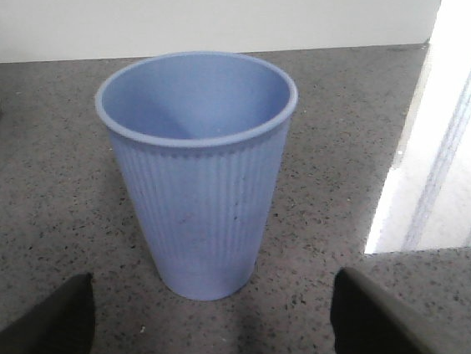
Can you confirm the light blue ribbed cup near (197, 120) lies to the right of the end effector? Return JSON.
=> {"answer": false}
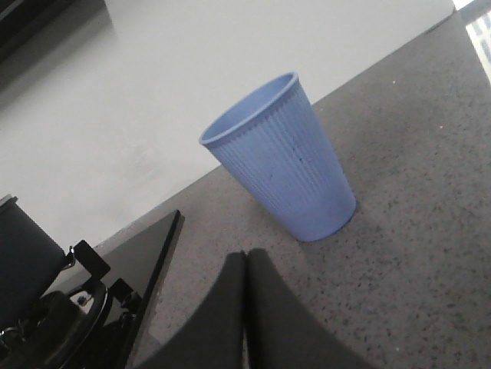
Can you confirm the light blue ribbed cup near (270, 140) lies to the right of the end effector? Return JSON.
=> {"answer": true}
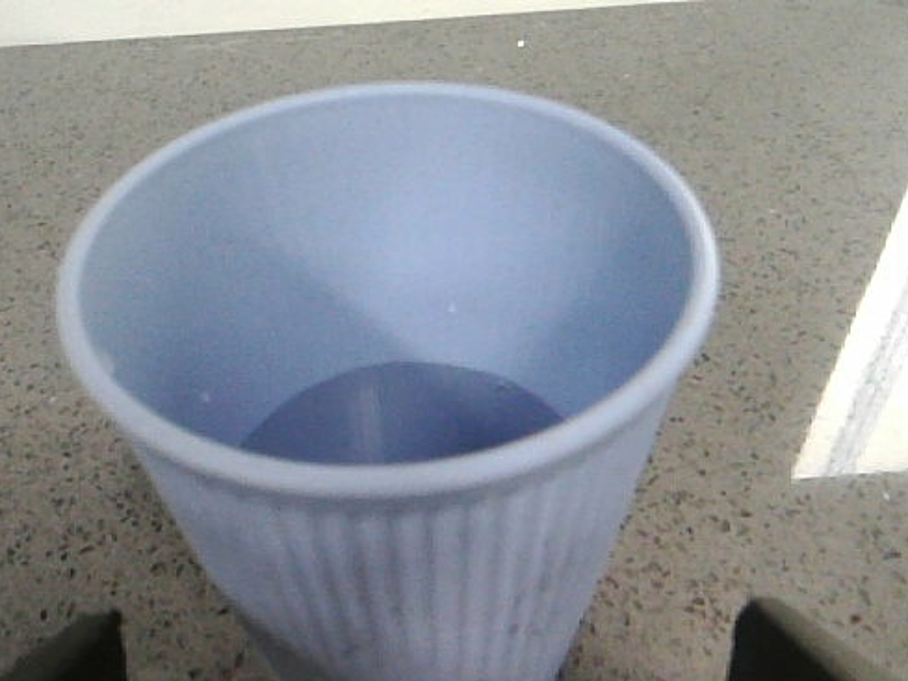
Can you confirm the light blue ribbed cup near (327, 232) lies to the right of the end effector? Return JSON.
=> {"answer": false}
